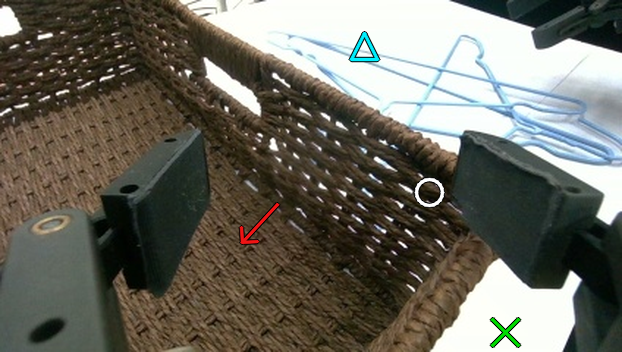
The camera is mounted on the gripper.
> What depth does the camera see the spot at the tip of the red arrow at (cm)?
22.4
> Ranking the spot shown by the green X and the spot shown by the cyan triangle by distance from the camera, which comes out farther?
spot shown by the cyan triangle
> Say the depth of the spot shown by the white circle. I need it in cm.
13.6
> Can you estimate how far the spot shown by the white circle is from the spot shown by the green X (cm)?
12.6
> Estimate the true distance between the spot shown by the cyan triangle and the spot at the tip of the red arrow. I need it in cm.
34.1
